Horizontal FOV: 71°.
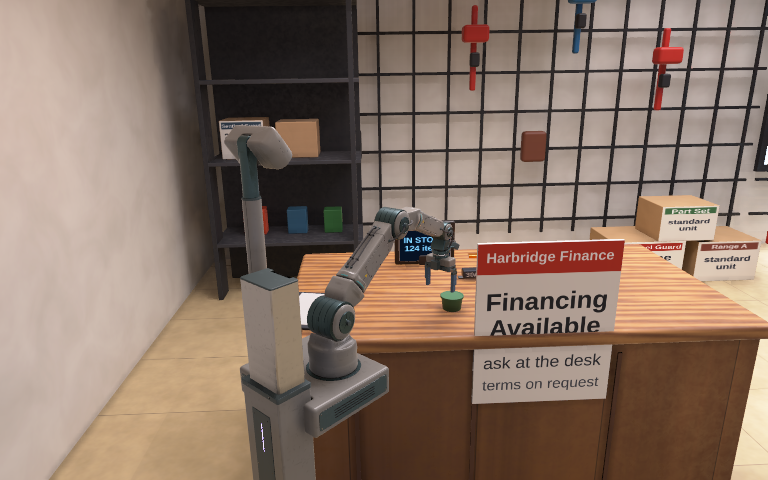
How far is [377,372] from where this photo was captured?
1.598 m

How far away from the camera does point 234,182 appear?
4669 millimetres

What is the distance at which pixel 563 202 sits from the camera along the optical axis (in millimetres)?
5434

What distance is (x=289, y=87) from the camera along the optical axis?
4461mm

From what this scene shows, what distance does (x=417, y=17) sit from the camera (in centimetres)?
486.2

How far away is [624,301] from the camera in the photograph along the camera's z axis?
2253 millimetres

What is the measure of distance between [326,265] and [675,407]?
1.645 m

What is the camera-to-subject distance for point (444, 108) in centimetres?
510.8

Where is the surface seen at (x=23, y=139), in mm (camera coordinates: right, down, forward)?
(-1579, -440, 2374)

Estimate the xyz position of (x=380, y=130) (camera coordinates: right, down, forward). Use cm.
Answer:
(-3.3, -101.9, 504.6)

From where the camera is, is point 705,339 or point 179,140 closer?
point 705,339

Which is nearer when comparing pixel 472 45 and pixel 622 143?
pixel 472 45

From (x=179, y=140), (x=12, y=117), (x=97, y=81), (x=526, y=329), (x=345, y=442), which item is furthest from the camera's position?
(x=179, y=140)

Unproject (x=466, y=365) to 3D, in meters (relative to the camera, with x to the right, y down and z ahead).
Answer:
(0.310, 0.472, 2.039)

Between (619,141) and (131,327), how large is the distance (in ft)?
14.980

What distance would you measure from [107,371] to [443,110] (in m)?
3.543

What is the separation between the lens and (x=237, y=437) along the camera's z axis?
2760 mm

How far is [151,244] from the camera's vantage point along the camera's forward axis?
12.413ft

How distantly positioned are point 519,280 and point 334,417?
834 millimetres

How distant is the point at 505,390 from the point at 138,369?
7.997ft

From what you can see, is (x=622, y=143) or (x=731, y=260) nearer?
(x=731, y=260)

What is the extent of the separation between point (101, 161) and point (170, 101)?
1.328 metres

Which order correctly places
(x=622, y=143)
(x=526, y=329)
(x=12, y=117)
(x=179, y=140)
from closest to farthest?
(x=526, y=329), (x=12, y=117), (x=179, y=140), (x=622, y=143)
